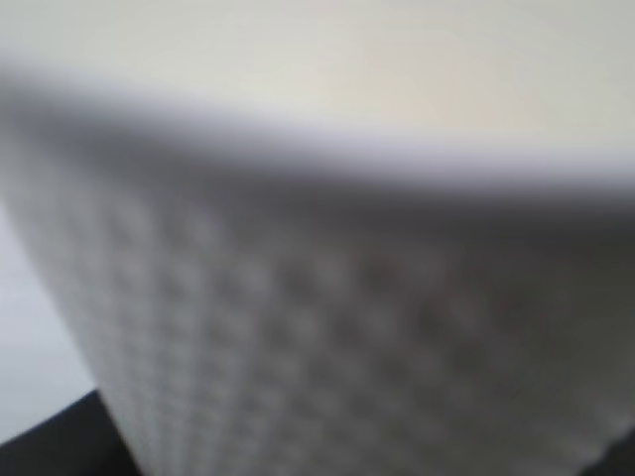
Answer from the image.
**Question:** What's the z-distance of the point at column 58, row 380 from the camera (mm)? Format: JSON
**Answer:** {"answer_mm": 282}

